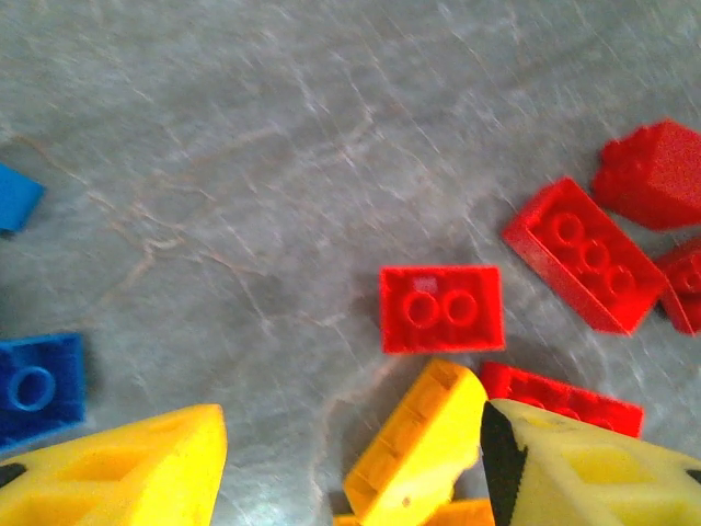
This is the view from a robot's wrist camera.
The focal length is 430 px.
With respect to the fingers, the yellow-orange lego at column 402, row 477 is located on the right.
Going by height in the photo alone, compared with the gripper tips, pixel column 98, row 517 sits lower.
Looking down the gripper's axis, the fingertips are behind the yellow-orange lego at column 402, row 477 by 0.030 m.
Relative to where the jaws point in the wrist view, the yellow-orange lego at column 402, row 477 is 0.056 m down.
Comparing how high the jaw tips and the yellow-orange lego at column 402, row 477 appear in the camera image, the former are higher.
